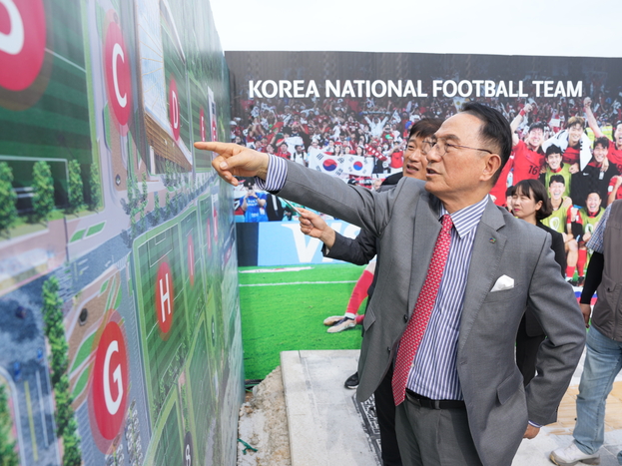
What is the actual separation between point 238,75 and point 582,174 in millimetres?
3827

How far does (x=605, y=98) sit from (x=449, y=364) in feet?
15.5

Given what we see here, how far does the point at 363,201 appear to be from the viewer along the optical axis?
4.52 ft

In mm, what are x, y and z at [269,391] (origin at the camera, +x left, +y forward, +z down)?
(372, 3948, 1413)

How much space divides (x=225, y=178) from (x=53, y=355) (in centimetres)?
72

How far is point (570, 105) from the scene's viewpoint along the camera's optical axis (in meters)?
4.72

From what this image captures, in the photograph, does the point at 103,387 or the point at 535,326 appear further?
the point at 535,326

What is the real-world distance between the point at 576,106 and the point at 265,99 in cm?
334

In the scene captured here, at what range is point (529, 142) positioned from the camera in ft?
15.4

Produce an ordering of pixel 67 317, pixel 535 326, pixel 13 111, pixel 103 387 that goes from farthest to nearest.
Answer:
pixel 535 326 → pixel 103 387 → pixel 67 317 → pixel 13 111

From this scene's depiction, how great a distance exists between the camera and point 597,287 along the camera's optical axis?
261cm

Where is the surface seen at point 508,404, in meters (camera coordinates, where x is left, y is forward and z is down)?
(-0.65, 1.44, 0.57)

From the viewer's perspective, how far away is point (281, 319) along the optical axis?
4.66m

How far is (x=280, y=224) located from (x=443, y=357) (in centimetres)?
337

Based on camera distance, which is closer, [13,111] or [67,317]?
[13,111]

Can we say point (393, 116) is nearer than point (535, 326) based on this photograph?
No

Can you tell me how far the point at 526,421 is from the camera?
1.46 metres

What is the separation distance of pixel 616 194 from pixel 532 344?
128 inches

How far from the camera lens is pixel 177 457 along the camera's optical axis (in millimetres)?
1195

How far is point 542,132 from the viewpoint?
185 inches

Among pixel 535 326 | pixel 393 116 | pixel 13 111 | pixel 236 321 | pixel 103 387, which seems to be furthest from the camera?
pixel 393 116

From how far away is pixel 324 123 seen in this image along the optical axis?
4.56 metres

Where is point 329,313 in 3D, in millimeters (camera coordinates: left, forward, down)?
(-203, 4700, 860)
